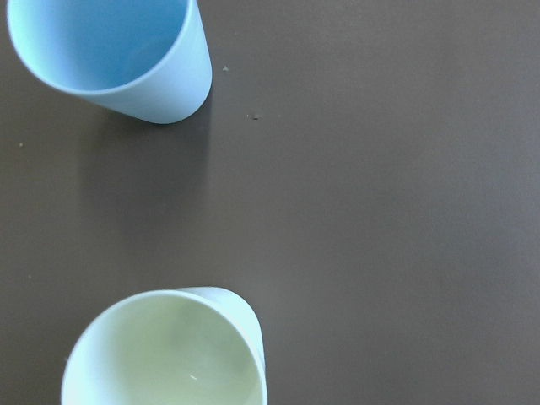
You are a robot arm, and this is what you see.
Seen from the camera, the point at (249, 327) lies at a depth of 19.8 centimetres.
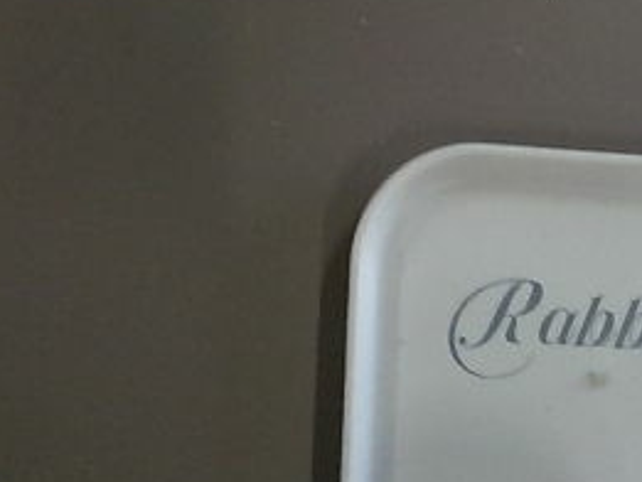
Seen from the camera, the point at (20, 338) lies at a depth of 31.4 centimetres.
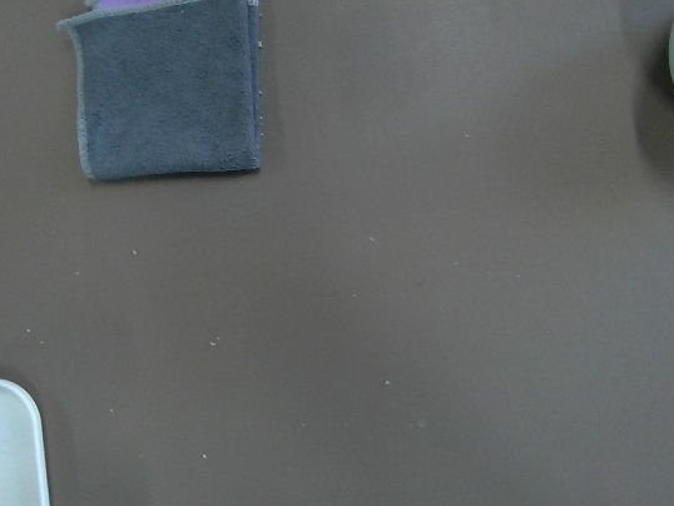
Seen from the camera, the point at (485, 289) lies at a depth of 38.1 centimetres.
